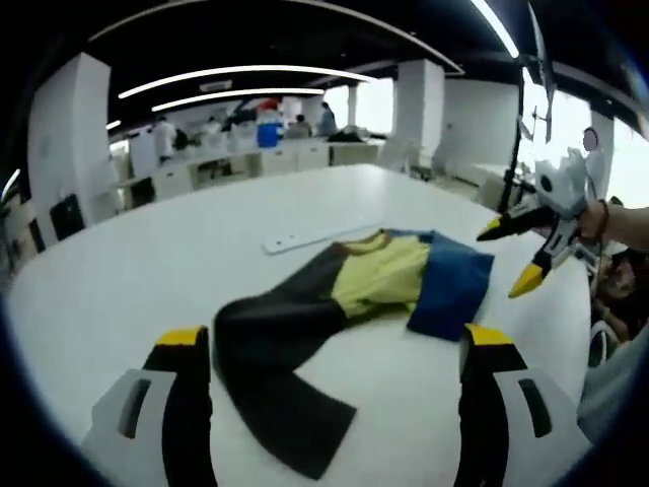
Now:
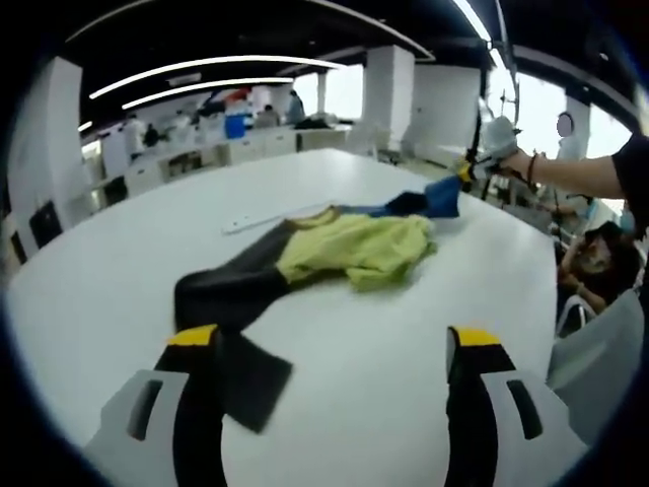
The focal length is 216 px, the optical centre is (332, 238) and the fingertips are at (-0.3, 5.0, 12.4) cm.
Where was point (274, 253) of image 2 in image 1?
[327, 281]
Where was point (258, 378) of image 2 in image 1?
[316, 423]
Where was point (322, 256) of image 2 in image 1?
[386, 290]
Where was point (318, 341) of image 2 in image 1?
[381, 383]
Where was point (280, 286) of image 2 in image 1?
[338, 321]
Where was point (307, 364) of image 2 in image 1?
[371, 411]
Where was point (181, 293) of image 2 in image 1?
[223, 323]
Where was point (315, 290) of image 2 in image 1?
[374, 327]
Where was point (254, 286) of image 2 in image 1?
[311, 320]
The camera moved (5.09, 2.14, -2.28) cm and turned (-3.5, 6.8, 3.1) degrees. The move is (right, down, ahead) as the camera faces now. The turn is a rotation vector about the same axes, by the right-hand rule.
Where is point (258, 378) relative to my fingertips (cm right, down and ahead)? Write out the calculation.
In image 1: (316, 423)
Lens distortion: too large to triangulate
Depth by eye ≈ 17.0 cm
Right of the camera ≈ -7.3 cm
Down from the camera ≈ 13.8 cm
Offset = (right, down, depth) − fingertips = (-7.3, 13.8, 17.0) − (-0.3, 5.0, 12.4) = (-7.0, 8.8, 4.6) cm
Between the fingers? no
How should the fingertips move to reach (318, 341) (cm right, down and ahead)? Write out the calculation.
In image 1: (381, 383)
Lens distortion: too large to triangulate
Depth by eye ≈ 21.9 cm
Right of the camera ≈ -1.5 cm
Down from the camera ≈ 11.4 cm
Offset = (right, down, depth) − fingertips = (-1.5, 11.4, 21.9) − (-0.3, 5.0, 12.4) = (-1.2, 6.4, 9.5) cm
Between the fingers? no
